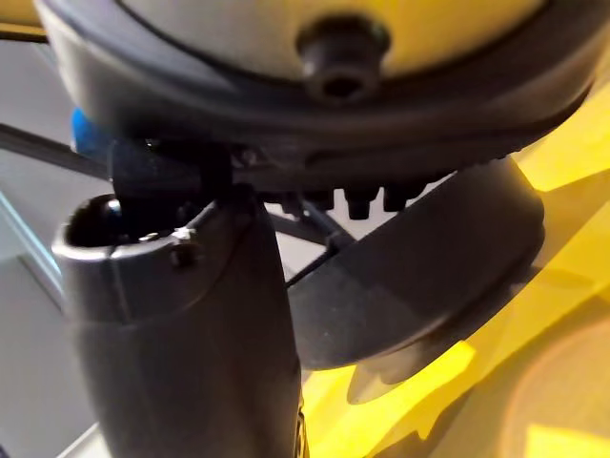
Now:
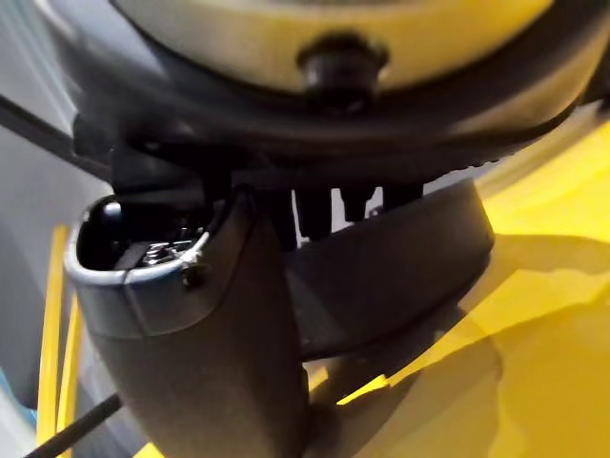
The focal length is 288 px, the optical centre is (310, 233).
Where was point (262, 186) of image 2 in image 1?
on the gripper
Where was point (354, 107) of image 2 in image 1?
on the gripper
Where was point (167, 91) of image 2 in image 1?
on the gripper
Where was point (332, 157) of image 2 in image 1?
on the gripper
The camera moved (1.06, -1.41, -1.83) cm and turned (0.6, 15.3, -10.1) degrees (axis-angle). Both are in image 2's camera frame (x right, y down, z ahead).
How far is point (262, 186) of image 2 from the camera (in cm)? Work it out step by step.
Same point in image 1: it moves with the camera, so can't triangulate
Estimated depth ≈ 7.5 cm
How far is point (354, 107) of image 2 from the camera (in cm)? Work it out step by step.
Same point in image 1: it moves with the camera, so can't triangulate
Estimated depth ≈ 4.8 cm
